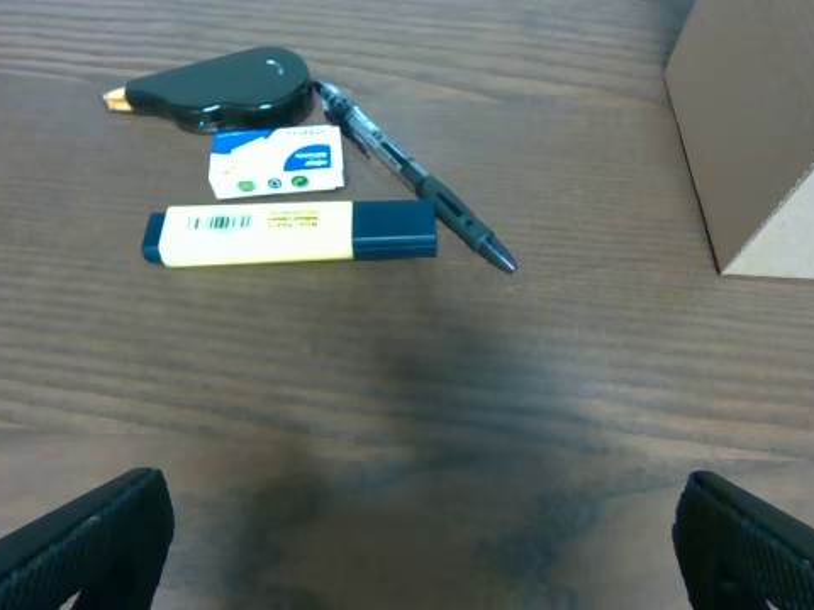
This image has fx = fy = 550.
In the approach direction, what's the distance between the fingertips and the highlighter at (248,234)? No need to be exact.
Something like 13 cm.

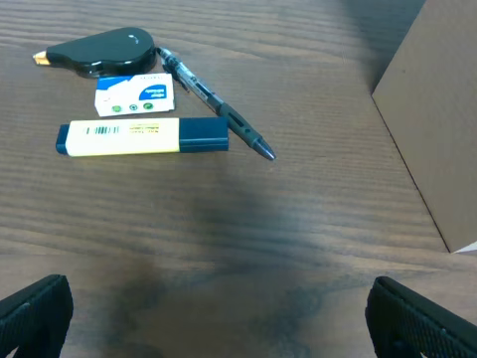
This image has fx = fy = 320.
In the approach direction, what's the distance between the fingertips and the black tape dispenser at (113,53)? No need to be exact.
Something like 20 cm.

